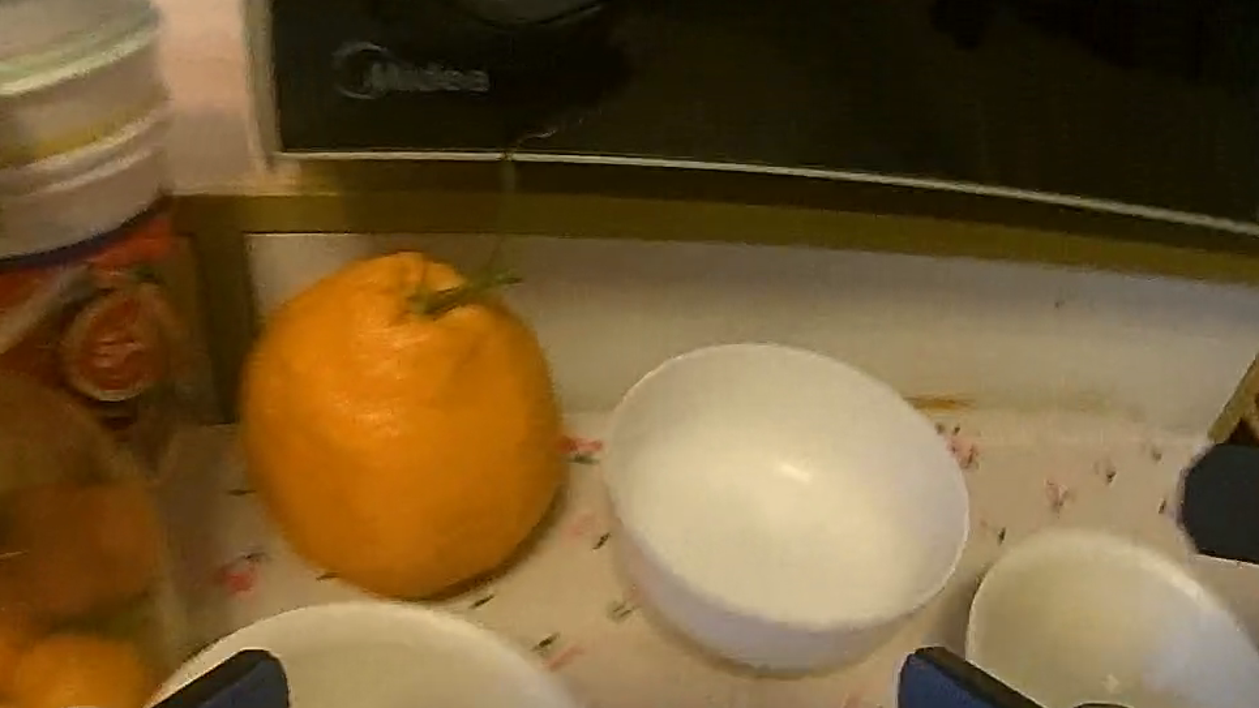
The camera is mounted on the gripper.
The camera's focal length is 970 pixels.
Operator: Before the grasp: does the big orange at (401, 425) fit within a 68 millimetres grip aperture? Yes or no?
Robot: no
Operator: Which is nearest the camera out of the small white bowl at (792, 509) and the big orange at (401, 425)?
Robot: the big orange
